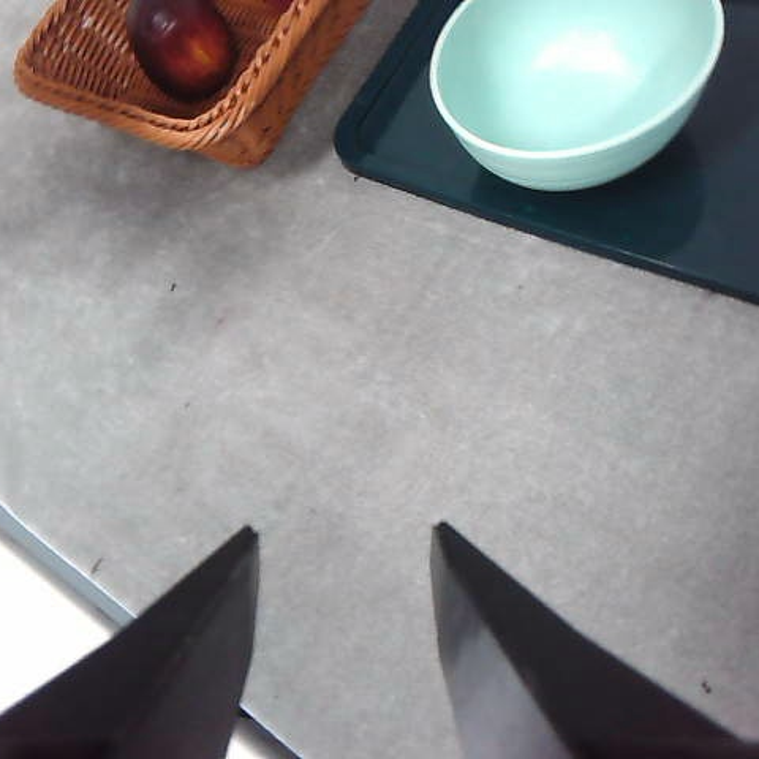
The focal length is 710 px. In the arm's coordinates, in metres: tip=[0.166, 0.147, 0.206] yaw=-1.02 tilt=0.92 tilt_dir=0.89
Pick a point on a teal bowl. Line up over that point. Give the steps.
Teal bowl: at (562, 94)
Spot straight below the gripper: (529, 659)
Offset right in the picture ≈ 0.048 m
Offset up in the picture ≈ 0.267 m
Picture right, in the arm's axes = (cos(yaw), sin(yaw)) = (cos(-1.02), sin(-1.02)) = (0.523, -0.852)
Picture up, in the arm's axes = (-sin(yaw), cos(yaw)) = (0.852, 0.523)
Move = offset right × picture right + offset up × picture up = 0.048 × (0.523, -0.852) + 0.267 × (0.852, 0.523) = (0.253, 0.099) m
Target = tip + move = (0.166, 0.147) + (0.253, 0.099) = (0.419, 0.246) m
Distance to move = √(0.253² + 0.099²) = 0.272 m
Lined up to begin with (within 0.02 m)? 0.272 ≥ 0.02, so no
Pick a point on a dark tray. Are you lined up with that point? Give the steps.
Dark tray: at (728, 214)
Spot straight below the gripper: (529, 659)
Offset right in the picture ≈ 0.106 m
Offset up in the picture ≈ 0.178 m
Picture right, in the arm's axes = (cos(yaw), sin(yaw)) = (cos(-1.02), sin(-1.02)) = (0.523, -0.852)
Picture up, in the arm's axes = (-sin(yaw), cos(yaw)) = (0.852, 0.523)
Move = offset right × picture right + offset up × picture up = 0.106 × (0.523, -0.852) + 0.178 × (0.852, 0.523) = (0.207, 0.003) m
Target = tip + move = (0.166, 0.147) + (0.207, 0.003) = (0.373, 0.150) m
Distance to move = √(0.207² + 0.003²) = 0.207 m
Lined up (within 0.02 m)? 0.207 ≥ 0.02, so no
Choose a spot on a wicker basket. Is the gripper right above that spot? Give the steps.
Wicker basket: at (78, 67)
Spot straight below the gripper: (529, 659)
Offset right in the picture ≈ -0.240 m
Offset up in the picture ≈ 0.360 m
Picture right, in the arm's axes = (cos(yaw), sin(yaw)) = (cos(-1.02), sin(-1.02)) = (0.523, -0.852)
Picture up, in the arm's axes = (-sin(yaw), cos(yaw)) = (0.852, 0.523)
Move = offset right × picture right + offset up × picture up = -0.240 × (0.523, -0.852) + 0.360 × (0.852, 0.523) = (0.181, 0.393) m
Target = tip + move = (0.166, 0.147) + (0.181, 0.393) = (0.347, 0.540) m
Distance to move = √(0.181² + 0.393²) = 0.433 m
Lined up (within 0.02 m)? 0.433 ≥ 0.02, so no
